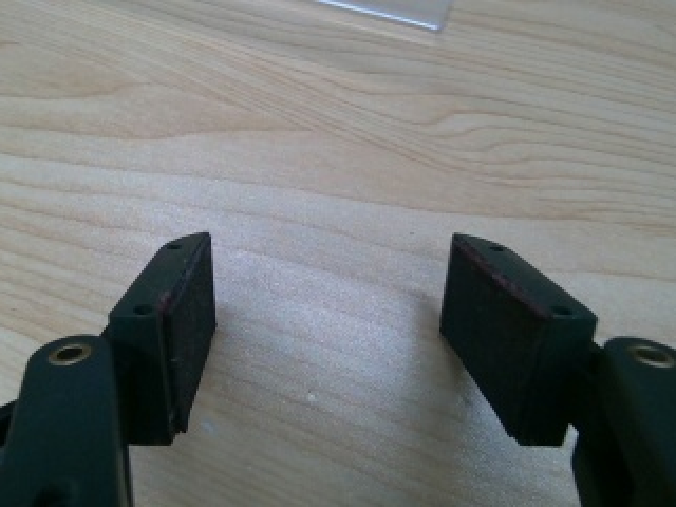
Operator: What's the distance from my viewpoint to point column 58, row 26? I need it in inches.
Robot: The camera is 6.0 inches from point column 58, row 26.
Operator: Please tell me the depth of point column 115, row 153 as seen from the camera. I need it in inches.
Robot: Roughly 5.1 inches.
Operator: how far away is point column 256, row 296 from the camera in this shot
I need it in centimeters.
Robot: About 11.1 centimeters from the camera.
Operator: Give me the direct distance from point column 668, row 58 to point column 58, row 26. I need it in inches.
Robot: 8.4 inches or so.
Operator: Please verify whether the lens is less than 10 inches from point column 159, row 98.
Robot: yes
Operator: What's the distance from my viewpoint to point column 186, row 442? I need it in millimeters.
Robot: About 94 millimeters from the camera.
